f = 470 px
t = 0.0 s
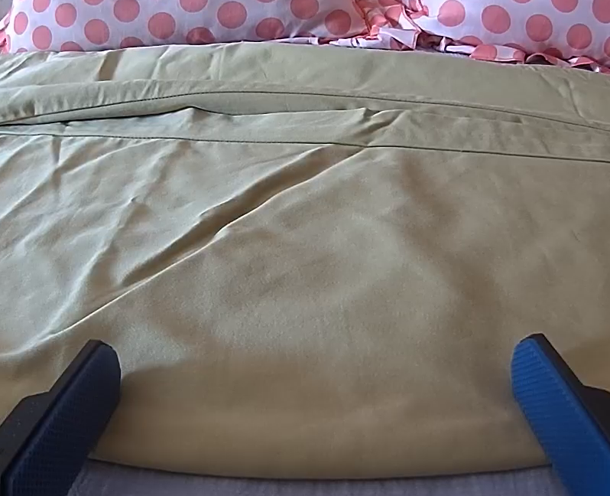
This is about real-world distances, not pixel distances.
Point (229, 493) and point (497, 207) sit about 6 inches from each other.
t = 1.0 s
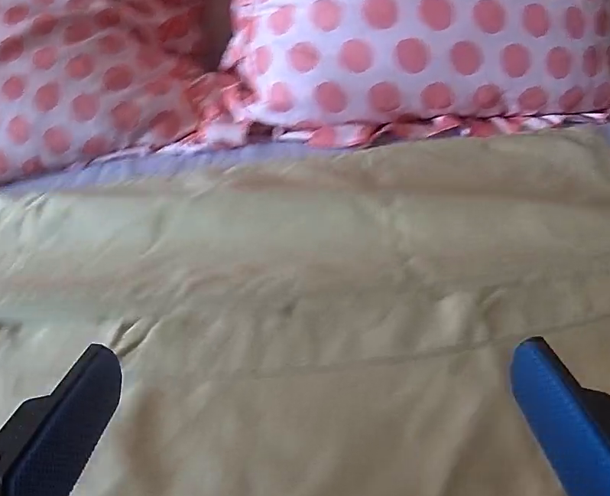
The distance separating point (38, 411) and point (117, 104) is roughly 15 inches.
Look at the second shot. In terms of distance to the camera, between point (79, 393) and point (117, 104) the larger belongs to point (117, 104).
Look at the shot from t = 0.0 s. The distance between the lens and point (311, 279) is 6 inches.
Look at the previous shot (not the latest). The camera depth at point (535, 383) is 4 inches.
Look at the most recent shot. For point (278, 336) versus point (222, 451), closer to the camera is point (222, 451).
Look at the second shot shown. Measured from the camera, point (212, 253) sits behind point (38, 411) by 7 inches.
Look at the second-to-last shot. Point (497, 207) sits 7 inches from the camera.
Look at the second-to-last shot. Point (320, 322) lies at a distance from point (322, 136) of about 5 inches.
